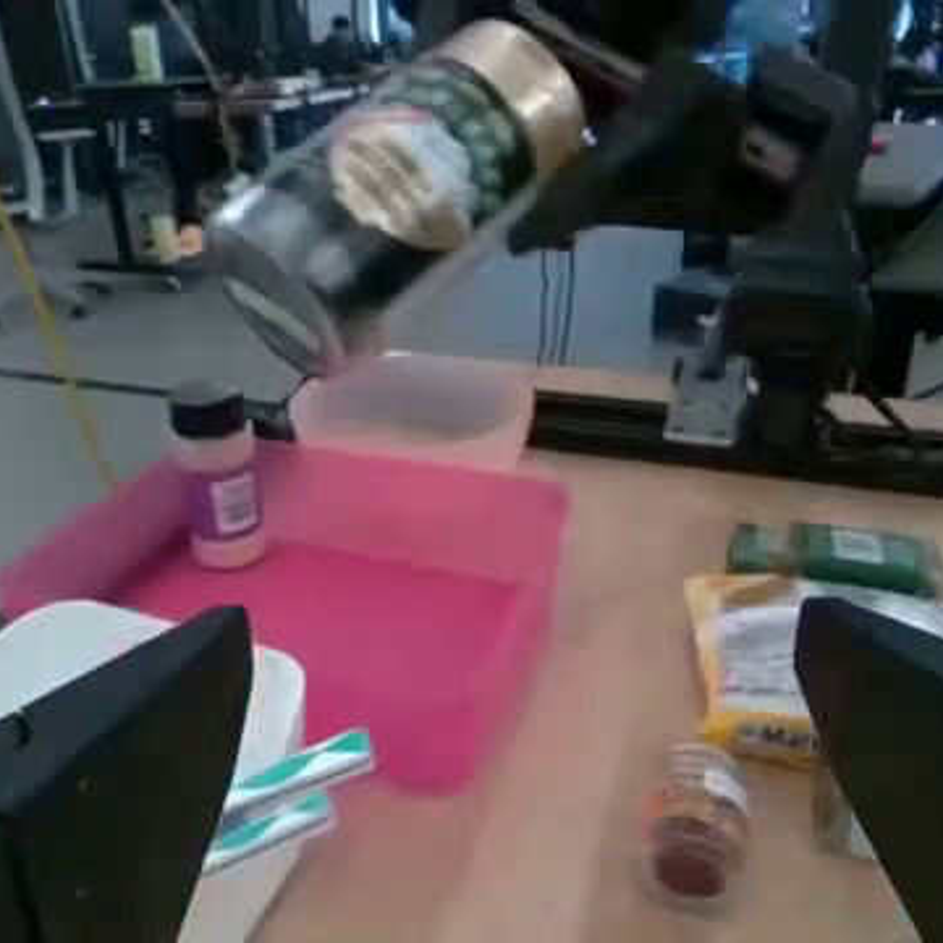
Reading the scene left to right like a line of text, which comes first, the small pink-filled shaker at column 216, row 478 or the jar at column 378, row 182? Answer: the small pink-filled shaker
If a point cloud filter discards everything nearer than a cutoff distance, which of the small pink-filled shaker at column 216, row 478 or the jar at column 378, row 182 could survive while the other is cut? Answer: the small pink-filled shaker
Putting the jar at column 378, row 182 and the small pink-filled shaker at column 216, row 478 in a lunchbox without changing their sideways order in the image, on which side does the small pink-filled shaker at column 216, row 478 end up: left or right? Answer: left
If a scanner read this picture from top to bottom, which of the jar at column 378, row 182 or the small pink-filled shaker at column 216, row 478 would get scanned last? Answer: the small pink-filled shaker
